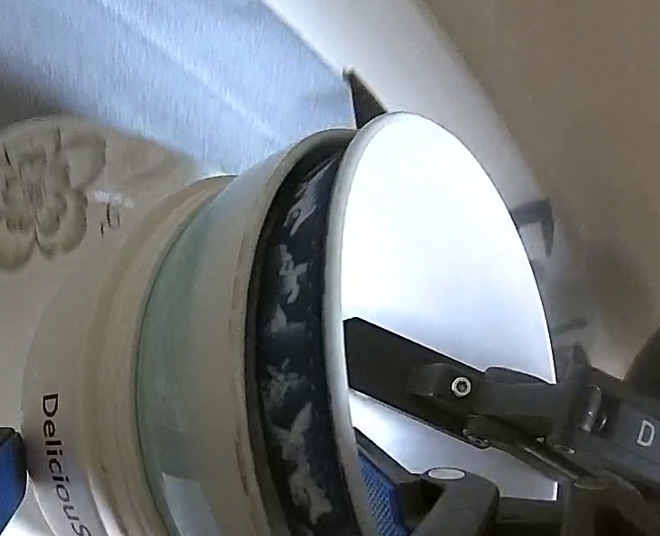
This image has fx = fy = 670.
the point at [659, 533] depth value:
3 in
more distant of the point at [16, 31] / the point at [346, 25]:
The point at [346, 25]
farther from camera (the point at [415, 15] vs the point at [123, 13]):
The point at [415, 15]
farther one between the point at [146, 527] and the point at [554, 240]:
The point at [554, 240]
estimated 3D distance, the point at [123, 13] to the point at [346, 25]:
10 in
